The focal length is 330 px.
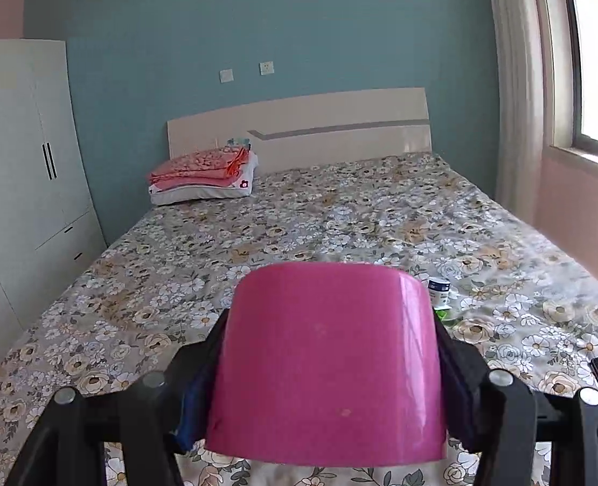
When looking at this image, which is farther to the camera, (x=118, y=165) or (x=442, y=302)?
(x=118, y=165)

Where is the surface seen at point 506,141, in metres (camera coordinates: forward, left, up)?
(1.770, -1.344, 0.661)

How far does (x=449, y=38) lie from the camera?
173.6 cm

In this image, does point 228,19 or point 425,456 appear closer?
point 425,456

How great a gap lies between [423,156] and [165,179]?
5.208ft

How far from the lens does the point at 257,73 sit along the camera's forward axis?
1972 millimetres

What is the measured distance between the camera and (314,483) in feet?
1.285

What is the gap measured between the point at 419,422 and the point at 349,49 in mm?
2237

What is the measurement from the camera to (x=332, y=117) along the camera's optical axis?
2.019 meters

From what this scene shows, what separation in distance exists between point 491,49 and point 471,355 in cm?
247.5

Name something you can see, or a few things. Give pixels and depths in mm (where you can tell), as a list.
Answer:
- pink cup [327, 358]: 72 mm
- green scrap [445, 314]
- bed [327, 224]: 1279 mm

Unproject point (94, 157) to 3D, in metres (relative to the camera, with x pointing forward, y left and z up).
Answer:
(2.258, 1.694, 0.674)

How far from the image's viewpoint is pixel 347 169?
191.9 centimetres

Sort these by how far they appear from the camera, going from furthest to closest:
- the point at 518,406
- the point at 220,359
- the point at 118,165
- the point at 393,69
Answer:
the point at 118,165
the point at 393,69
the point at 220,359
the point at 518,406

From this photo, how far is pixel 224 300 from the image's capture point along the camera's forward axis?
2.929ft

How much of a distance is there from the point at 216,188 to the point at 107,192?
1.282 m

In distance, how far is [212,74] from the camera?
1983 millimetres

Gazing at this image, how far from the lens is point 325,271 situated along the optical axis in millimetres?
86
